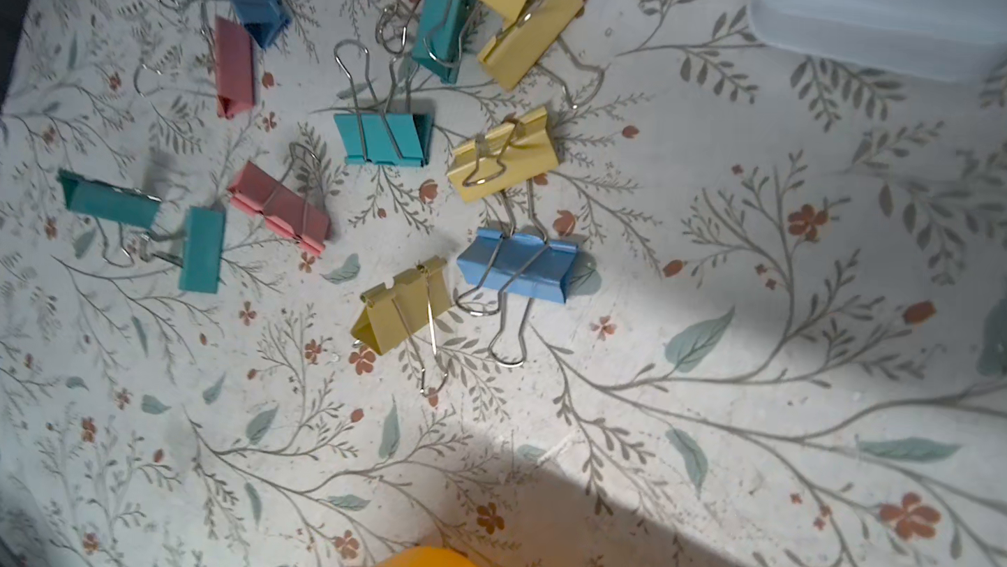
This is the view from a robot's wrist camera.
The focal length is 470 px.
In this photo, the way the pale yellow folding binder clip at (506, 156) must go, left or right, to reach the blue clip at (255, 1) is left.
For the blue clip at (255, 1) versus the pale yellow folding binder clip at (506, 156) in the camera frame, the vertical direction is up.
